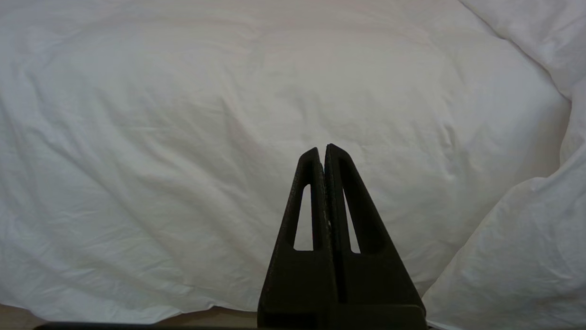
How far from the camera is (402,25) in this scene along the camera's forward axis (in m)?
0.594

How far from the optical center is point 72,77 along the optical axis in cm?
43.3

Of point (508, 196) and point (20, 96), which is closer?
point (508, 196)

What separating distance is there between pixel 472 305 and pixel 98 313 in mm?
588

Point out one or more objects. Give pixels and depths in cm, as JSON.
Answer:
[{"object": "duvet", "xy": [229, 138], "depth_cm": 42.9}]

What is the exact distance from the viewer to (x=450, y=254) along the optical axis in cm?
48.2

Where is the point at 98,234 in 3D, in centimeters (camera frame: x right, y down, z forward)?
(-29.2, 10.4, 46.6)

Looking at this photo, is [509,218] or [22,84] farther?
[22,84]

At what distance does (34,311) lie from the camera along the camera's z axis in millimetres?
498

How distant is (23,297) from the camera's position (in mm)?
487

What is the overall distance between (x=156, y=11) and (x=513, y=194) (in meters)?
0.662

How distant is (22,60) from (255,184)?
1.231 ft

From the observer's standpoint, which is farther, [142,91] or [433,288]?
[433,288]

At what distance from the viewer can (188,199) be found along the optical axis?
0.452 metres

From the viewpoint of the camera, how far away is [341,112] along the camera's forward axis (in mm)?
432

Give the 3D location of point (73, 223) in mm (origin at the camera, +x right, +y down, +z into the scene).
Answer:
(-322, 86, 457)

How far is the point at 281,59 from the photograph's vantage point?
466 millimetres

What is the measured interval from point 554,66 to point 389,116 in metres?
0.261
